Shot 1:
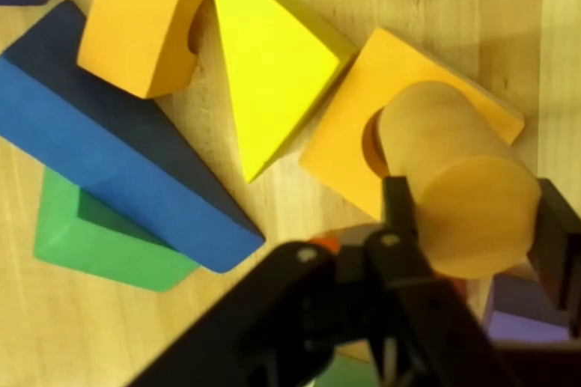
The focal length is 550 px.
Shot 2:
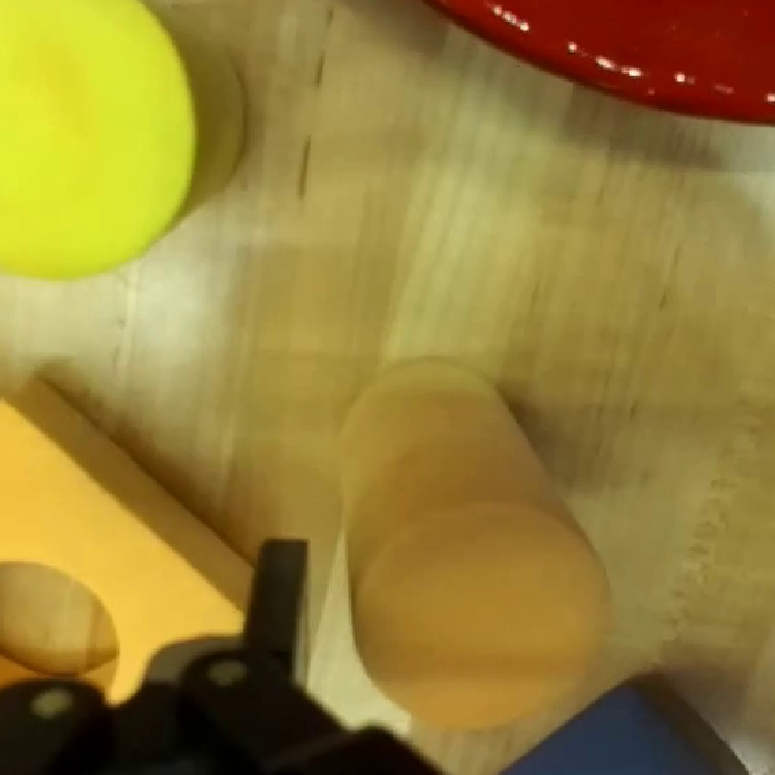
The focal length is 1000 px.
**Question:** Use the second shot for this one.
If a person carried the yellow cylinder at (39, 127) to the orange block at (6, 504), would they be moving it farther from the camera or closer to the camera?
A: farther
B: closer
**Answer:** A

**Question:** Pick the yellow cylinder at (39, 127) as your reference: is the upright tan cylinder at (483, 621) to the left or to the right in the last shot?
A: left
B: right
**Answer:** B

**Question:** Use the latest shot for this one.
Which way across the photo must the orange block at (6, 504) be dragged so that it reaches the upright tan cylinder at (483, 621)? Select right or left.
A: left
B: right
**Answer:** B

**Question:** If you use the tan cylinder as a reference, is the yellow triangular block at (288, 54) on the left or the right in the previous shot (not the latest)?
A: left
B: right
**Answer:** A

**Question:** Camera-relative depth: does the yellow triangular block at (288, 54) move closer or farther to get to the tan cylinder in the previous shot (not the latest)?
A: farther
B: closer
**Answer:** B

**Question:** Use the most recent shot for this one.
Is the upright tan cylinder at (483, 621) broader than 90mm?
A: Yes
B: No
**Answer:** B

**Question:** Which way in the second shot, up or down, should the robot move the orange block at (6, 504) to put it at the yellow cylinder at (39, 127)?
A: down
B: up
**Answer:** B

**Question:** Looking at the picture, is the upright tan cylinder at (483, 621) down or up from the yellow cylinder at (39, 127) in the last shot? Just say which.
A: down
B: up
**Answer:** A

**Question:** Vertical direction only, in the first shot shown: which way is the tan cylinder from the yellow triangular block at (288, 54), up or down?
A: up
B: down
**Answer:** B

